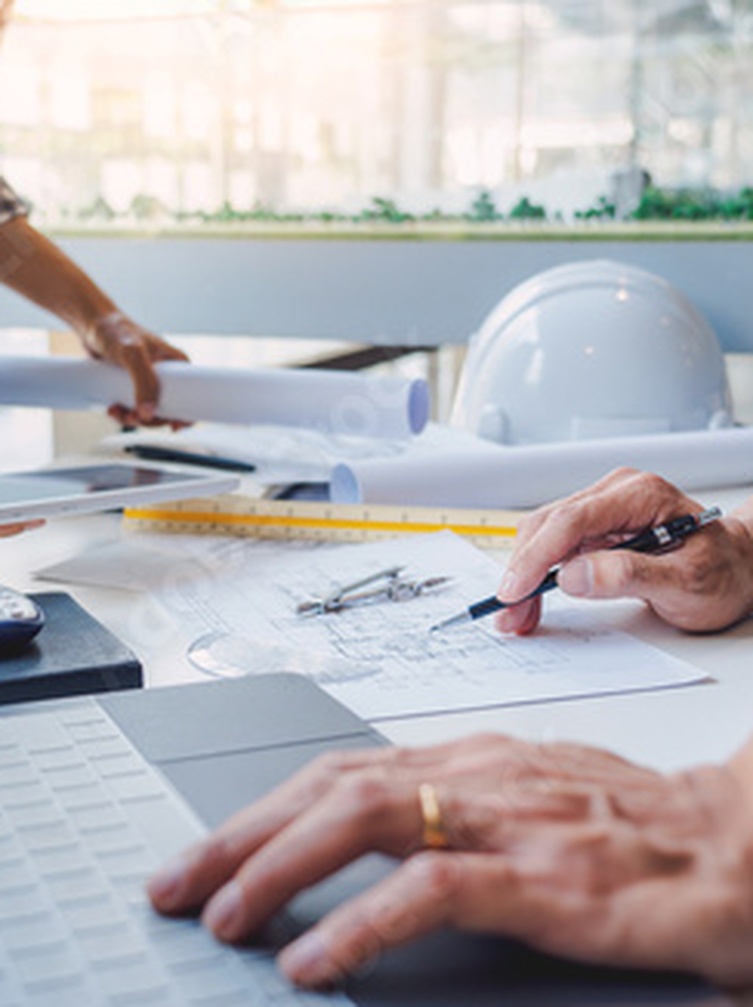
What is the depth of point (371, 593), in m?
0.929
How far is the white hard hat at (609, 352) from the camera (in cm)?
141.8
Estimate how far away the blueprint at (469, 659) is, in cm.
83.3
